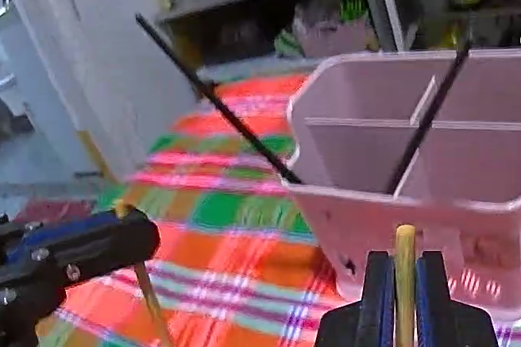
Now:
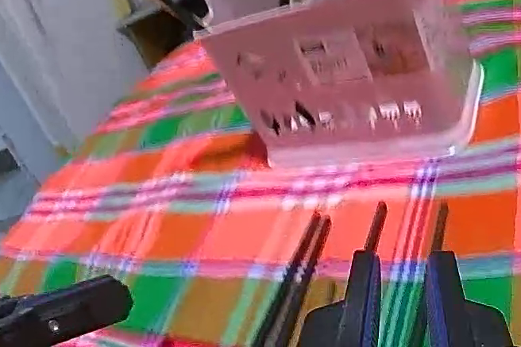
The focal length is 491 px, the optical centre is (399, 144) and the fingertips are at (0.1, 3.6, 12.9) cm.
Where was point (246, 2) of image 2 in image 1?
[338, 144]
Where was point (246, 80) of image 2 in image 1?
[331, 229]
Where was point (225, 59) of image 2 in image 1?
[312, 211]
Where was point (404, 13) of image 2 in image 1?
[515, 226]
